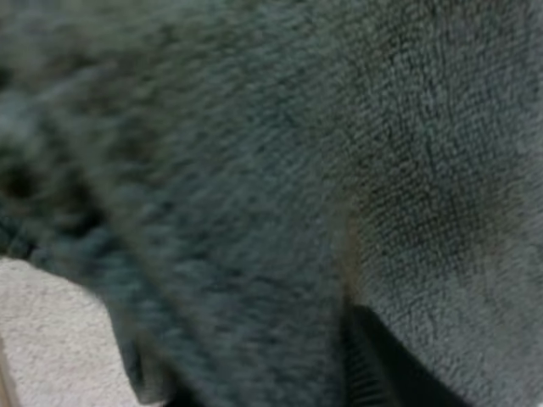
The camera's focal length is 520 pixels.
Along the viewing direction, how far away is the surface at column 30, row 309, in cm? I'd estimate 21.0 cm.
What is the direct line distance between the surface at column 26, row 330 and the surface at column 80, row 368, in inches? About 1.1 in apart.
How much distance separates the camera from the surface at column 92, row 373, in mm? I'd say 222 mm.
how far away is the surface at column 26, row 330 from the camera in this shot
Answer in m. Maybe 0.213 m.
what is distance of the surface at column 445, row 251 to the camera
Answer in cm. The depth is 14.3 cm.
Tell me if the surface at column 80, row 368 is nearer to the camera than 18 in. Yes.
